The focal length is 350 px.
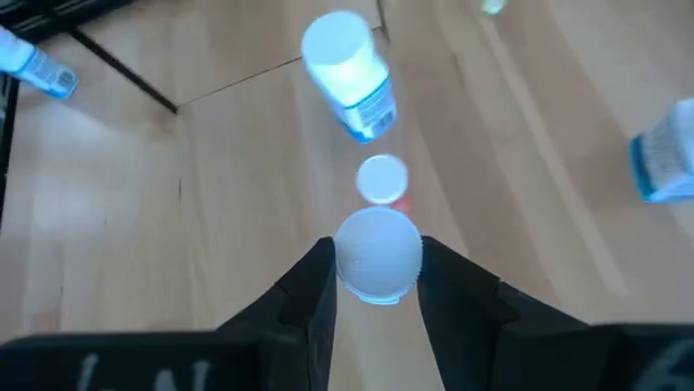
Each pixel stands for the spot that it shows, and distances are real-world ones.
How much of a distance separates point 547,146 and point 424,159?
10.8 centimetres

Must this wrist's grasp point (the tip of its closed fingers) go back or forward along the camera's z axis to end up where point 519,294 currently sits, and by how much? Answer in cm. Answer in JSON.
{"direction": "back", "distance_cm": 4.0}

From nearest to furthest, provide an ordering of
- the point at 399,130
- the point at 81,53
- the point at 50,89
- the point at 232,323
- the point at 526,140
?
the point at 232,323
the point at 399,130
the point at 526,140
the point at 50,89
the point at 81,53

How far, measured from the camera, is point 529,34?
1.023 ft

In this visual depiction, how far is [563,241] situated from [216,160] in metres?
0.279

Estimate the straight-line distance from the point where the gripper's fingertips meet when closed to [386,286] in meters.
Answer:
0.013

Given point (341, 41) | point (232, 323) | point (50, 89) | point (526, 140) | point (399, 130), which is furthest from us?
point (50, 89)

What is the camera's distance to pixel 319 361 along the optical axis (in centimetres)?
6.8

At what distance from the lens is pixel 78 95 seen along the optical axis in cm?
43.7

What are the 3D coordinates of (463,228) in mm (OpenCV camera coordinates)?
(93, 28, 274)

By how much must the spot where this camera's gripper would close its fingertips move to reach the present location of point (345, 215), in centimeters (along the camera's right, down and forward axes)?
(-1.0, -0.2, 14.5)

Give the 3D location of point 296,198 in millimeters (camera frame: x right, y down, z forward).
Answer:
(-36, 4, 268)

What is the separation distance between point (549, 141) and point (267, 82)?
241mm

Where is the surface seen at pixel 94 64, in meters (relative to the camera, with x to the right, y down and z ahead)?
(-0.323, -0.166, 0.448)

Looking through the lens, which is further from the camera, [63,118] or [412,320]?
[63,118]

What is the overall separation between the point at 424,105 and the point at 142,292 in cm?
31.2

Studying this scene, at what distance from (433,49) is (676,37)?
0.623ft

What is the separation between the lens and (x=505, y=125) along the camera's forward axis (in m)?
0.292

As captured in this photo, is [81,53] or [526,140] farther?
[81,53]

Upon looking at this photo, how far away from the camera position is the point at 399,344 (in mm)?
220

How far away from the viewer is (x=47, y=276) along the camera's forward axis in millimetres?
359

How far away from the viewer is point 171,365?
1.36 inches

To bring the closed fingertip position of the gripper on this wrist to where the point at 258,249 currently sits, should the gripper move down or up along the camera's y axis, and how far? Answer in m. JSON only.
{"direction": "down", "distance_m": 0.023}

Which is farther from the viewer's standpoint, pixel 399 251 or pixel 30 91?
pixel 30 91

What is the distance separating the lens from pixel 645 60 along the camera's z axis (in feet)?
0.917

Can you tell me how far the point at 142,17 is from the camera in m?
0.453

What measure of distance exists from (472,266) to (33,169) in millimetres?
523
